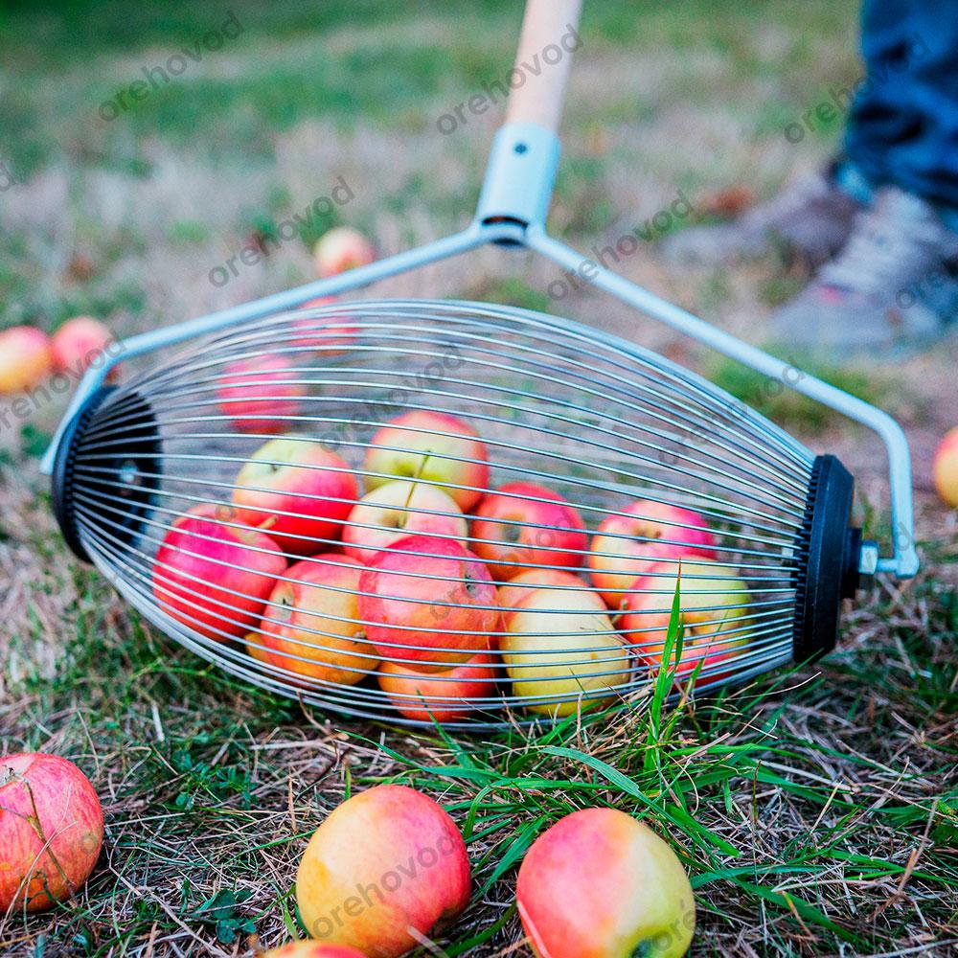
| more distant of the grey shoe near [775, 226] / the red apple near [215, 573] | grey shoe |
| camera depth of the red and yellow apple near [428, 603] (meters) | 0.647 |
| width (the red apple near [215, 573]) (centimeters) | 7.1 |
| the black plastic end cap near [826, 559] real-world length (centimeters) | 9.7 |
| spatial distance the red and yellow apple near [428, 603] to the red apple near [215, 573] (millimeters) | 141 |
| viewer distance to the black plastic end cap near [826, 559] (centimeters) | 64.5 |
